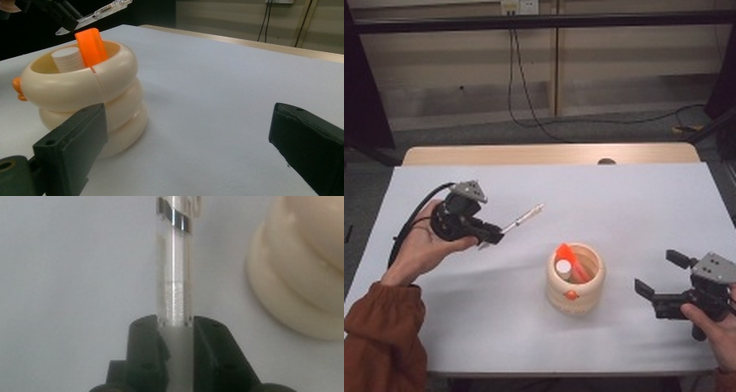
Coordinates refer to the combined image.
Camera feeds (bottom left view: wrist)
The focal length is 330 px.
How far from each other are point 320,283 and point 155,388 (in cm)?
14.0

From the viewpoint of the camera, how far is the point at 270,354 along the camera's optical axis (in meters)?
0.221

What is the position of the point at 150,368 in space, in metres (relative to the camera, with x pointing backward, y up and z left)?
(-0.077, -0.018, 0.005)

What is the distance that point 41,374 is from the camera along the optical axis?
0.622 ft

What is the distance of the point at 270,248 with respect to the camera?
204mm

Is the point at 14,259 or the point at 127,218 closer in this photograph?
the point at 14,259

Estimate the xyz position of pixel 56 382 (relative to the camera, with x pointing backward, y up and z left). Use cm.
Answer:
(-18.9, -5.3, 6.9)

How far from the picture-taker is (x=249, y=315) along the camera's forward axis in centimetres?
23.2

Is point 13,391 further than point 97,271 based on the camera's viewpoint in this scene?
No

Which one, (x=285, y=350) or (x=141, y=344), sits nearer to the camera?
(x=141, y=344)

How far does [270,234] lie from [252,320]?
0.059m

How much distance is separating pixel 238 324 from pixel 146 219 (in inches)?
4.13

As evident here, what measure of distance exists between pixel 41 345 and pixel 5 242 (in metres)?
0.083

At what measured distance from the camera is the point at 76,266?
0.227m

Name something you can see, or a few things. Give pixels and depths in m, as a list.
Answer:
- pen (174,256): 0.093 m

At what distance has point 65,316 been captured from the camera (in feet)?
0.686

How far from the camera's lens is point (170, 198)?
0.094 m

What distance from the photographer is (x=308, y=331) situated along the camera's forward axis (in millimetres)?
215
